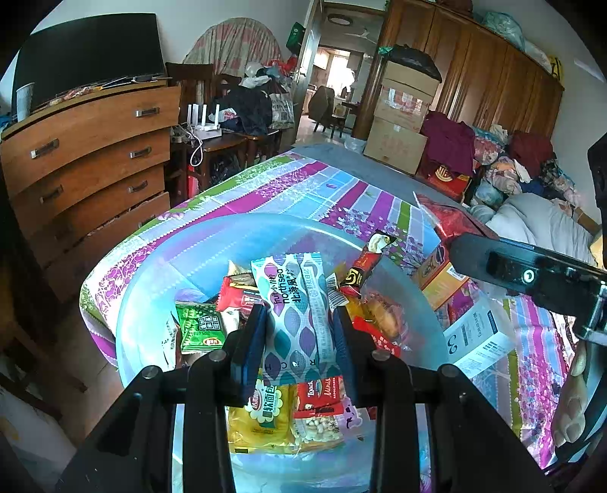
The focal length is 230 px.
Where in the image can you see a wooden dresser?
(87,152)

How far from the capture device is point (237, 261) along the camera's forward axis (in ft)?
1.087

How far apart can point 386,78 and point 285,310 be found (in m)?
1.989

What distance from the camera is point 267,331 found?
0.374 ft

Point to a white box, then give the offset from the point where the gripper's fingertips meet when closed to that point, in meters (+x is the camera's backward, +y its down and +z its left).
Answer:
[478,334], offset (-0.073, 0.060, -0.206)

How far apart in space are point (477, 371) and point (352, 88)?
15.842 ft

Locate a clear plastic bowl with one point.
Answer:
[152, 288]

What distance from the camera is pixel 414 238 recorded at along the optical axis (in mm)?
685

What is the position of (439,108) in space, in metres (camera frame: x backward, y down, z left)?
(-1.572, -1.338, -1.272)

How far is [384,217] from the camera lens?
73.8 cm

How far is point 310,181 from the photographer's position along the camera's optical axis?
0.799m

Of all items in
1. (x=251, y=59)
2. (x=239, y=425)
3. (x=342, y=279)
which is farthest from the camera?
(x=251, y=59)

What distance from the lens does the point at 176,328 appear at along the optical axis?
211 millimetres

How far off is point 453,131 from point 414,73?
549 millimetres

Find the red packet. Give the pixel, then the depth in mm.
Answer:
(448, 220), 91 mm

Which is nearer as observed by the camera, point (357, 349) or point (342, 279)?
point (357, 349)

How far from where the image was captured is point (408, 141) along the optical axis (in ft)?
4.894

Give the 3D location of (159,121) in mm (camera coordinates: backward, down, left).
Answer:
(-727, -552, 597)

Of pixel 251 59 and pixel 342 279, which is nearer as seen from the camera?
pixel 342 279

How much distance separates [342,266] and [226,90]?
1.932 meters

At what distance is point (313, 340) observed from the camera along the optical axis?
0.110 metres
